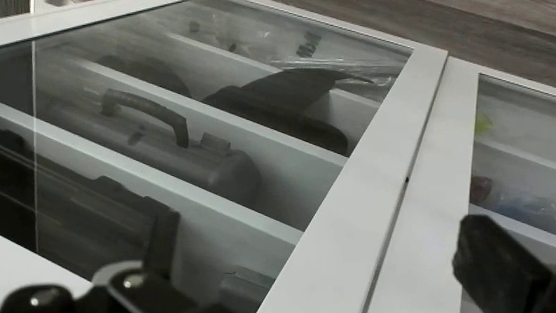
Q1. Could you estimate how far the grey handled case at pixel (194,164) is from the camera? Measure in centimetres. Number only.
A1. 67.7

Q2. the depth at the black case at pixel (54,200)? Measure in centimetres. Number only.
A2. 53.9

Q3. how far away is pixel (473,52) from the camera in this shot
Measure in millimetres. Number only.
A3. 1242

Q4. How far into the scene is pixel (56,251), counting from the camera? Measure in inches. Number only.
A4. 22.2

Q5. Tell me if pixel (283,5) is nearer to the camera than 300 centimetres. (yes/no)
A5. yes

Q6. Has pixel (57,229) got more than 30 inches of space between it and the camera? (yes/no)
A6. no

